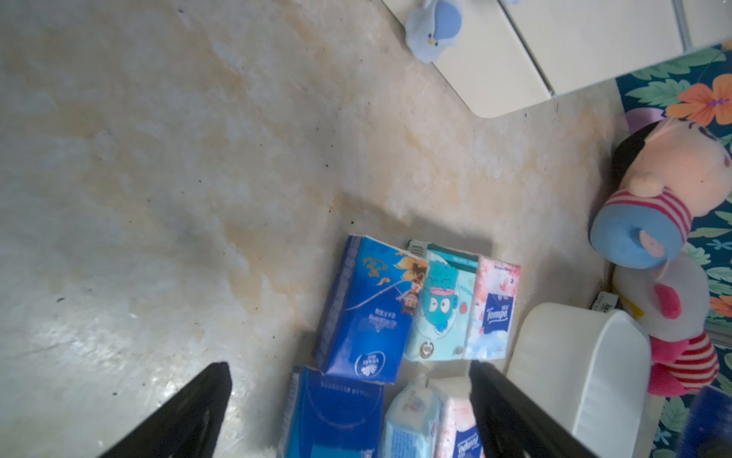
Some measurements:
Q: What is the projected distance from the fingertips to the blue packet at pixel 379,279 along the approach direction? I need it in m. Leave out the unit.
A: 0.056
Q: is it lined up with the blue packet at pixel 379,279 within 0.03 m or not
Answer yes or no.
A: yes
